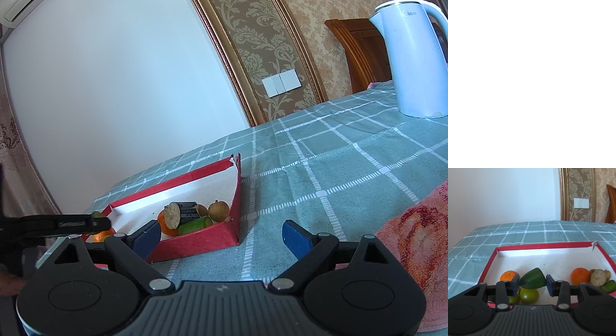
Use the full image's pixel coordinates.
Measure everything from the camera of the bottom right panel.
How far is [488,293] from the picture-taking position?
0.09 m

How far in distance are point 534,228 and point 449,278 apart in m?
0.43

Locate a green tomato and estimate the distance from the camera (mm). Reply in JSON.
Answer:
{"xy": [529, 294], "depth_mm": 167}

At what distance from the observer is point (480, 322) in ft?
0.14

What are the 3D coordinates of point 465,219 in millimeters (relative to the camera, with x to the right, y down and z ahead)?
(-562, -269, 717)

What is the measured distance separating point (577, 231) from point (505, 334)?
49.5 centimetres

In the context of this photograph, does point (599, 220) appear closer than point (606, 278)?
No

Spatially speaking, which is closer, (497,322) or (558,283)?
(497,322)

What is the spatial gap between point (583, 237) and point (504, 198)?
64.0 centimetres

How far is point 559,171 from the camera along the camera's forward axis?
599mm

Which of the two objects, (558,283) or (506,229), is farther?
(506,229)

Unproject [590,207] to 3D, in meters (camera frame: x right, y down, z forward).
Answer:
(0.549, -0.416, 0.800)

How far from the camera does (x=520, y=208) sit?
0.79 metres

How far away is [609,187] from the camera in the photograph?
727mm

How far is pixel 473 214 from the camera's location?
0.72 m

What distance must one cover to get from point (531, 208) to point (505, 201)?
0.22m

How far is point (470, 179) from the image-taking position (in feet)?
1.85

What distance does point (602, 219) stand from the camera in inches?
37.35
